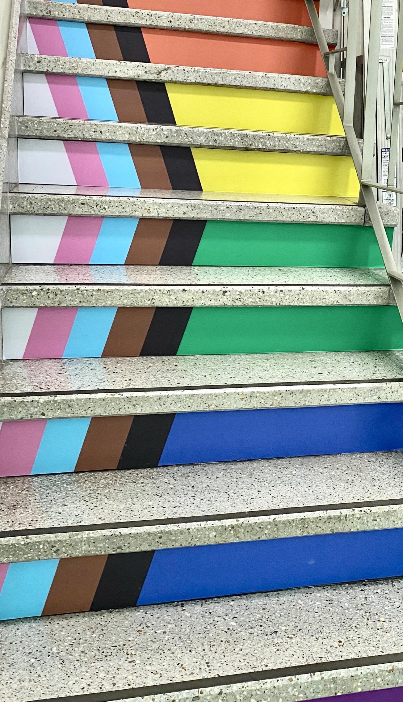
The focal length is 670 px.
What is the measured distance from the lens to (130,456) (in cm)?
146

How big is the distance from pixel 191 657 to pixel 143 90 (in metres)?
1.58

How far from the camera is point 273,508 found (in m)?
1.32

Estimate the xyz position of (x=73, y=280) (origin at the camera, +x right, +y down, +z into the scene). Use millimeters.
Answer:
(-304, -169, 1605)

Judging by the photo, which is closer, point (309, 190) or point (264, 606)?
point (264, 606)

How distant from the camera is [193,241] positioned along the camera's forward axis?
5.95 ft

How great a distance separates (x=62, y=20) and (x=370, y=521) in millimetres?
1708

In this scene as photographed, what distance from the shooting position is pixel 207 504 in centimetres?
133

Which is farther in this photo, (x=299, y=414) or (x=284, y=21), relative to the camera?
(x=284, y=21)

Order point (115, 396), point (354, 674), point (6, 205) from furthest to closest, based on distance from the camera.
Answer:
point (6, 205) → point (115, 396) → point (354, 674)

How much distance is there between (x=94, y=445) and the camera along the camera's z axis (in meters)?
1.44

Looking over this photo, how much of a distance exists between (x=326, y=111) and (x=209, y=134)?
48 cm

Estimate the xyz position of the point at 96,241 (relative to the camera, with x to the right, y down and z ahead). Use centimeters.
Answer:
(-28, -29, 178)

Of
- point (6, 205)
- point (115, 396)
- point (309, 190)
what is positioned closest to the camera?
point (115, 396)

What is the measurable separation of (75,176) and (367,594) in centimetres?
134

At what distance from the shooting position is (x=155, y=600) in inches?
51.0

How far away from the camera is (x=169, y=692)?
1073 mm

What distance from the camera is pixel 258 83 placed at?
2098 mm

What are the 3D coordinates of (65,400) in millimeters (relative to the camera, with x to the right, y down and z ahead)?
(-276, 100, 1370)

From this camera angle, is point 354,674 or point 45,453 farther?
point 45,453

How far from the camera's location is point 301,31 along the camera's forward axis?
7.49 ft

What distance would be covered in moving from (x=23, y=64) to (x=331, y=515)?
58.8 inches

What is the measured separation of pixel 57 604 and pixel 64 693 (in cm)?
21
